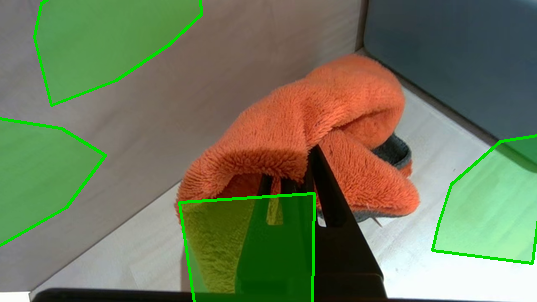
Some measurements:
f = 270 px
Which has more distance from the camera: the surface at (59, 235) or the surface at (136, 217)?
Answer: The surface at (136, 217)
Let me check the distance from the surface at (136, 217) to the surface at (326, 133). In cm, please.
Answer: 16.0 cm
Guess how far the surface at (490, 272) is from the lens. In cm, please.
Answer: 15.2 cm
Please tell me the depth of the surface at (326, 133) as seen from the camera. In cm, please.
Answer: 12.8 cm
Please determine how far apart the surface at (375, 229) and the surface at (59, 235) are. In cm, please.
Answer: 20.1 cm
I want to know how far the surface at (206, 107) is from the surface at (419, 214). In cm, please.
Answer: 15.4 cm
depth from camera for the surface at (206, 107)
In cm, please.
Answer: 17.9 cm
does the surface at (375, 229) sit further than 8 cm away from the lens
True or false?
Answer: True
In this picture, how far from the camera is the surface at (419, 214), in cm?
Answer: 17.1 cm
